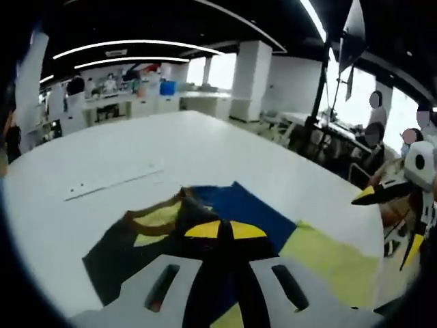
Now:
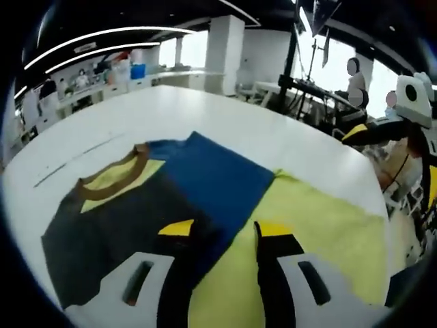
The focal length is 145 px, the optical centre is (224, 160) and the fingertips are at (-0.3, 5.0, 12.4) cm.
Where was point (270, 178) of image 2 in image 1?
[292, 228]
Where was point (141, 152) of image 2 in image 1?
[188, 196]
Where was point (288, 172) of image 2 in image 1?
[307, 222]
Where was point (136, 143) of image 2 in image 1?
[183, 185]
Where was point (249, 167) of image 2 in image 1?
[276, 217]
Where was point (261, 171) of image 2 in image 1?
[285, 221]
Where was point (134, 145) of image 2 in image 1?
[181, 188]
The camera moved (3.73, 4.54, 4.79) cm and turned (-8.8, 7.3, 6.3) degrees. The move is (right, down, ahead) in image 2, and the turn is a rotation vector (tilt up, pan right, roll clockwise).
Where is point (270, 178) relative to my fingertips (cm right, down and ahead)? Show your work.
Same point in image 1: (292, 228)
Lens distortion: too large to triangulate
Estimated depth: about 18.1 cm
Right of the camera: about 6.0 cm
Down from the camera: about 2.3 cm
From the fingertips = (right, down, depth) - fingertips = (6.0, 2.3, 18.1) - (-0.3, 5.0, 12.4) = (6.3, -2.7, 5.7) cm
If I closed now, would that point be between the fingertips? no
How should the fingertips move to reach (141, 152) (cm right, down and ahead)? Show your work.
Same point in image 1: (188, 196)
Lens distortion: too large to triangulate
Estimated depth: about 19.8 cm
Right of the camera: about -13.0 cm
Down from the camera: about -1.3 cm
From the fingertips = (right, down, depth) - fingertips = (-13.0, -1.3, 19.8) - (-0.3, 5.0, 12.4) = (-12.7, -6.3, 7.4) cm
If I closed now, would that point be between the fingertips? no
